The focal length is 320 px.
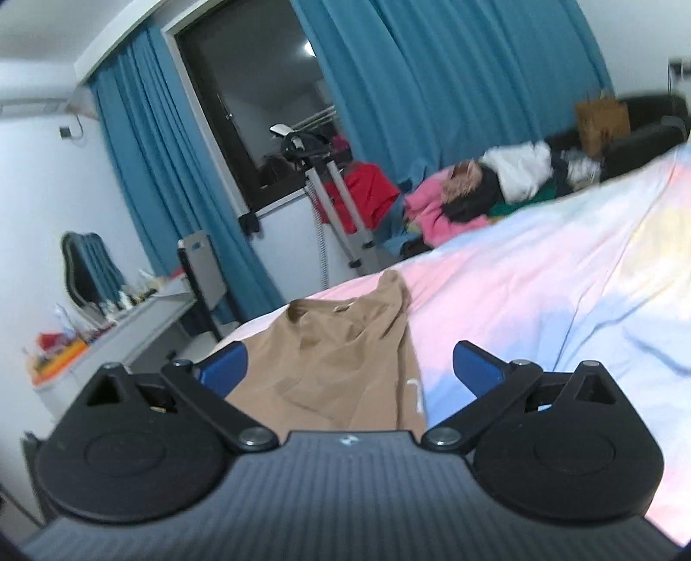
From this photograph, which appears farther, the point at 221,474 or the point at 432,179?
the point at 432,179

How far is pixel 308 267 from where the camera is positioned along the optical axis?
1.969 metres

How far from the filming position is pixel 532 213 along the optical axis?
1.907 ft

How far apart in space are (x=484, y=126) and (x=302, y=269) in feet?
4.427

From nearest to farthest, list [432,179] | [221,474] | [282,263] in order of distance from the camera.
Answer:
[221,474]
[432,179]
[282,263]

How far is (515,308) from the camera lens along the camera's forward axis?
14.62 inches

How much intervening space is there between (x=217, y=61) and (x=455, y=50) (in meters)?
1.487

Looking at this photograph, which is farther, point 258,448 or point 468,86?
point 468,86

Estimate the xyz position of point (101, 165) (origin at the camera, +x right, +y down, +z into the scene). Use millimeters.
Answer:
(-1710, -707, 1610)

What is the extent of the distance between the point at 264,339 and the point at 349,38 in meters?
1.505

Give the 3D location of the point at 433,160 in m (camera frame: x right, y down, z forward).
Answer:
(0.410, -0.549, 1.515)

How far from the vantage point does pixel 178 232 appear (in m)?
1.810

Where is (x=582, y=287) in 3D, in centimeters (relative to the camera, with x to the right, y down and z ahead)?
(29.5, 2.3, 33.3)

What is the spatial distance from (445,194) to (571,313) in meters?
1.045

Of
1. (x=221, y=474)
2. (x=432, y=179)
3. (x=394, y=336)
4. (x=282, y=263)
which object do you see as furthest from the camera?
(x=282, y=263)

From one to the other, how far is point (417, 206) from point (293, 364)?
3.458 feet

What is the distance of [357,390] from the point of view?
35.0cm

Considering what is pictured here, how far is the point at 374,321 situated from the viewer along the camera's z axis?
0.450 meters

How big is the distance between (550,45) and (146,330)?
2542 mm

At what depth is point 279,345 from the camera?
1.716 feet

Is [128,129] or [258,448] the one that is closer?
[258,448]

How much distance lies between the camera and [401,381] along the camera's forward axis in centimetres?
33.9

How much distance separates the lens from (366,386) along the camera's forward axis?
0.345 metres
